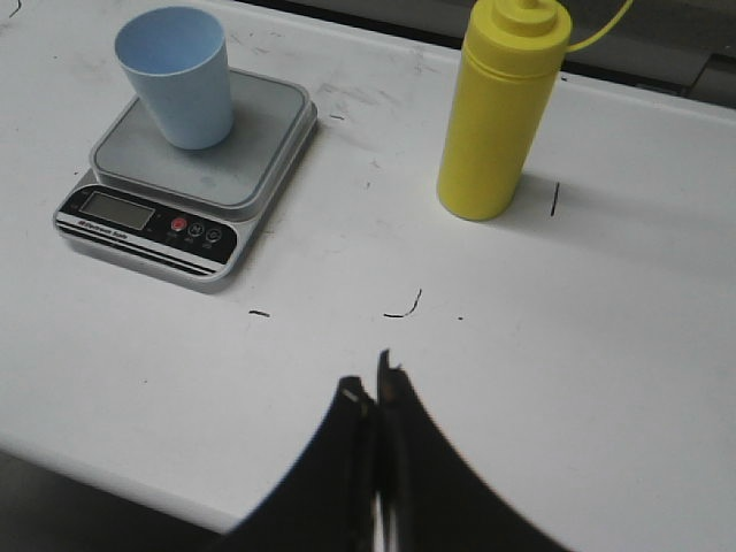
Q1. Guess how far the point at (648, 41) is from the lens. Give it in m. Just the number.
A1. 0.523

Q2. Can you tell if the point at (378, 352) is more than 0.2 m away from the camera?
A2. Yes

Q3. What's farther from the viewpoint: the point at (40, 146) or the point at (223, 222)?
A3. point at (40, 146)

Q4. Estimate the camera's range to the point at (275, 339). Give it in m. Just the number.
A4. 0.405

